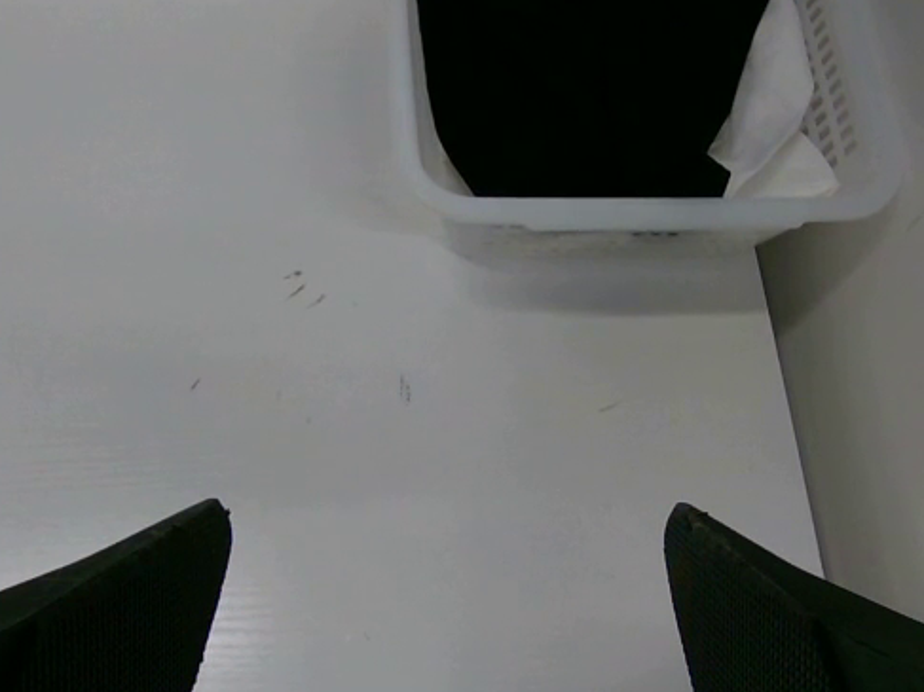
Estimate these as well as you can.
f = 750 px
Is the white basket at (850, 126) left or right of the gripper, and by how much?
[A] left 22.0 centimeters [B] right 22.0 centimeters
[B]

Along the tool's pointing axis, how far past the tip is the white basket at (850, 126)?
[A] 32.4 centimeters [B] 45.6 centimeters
[A]

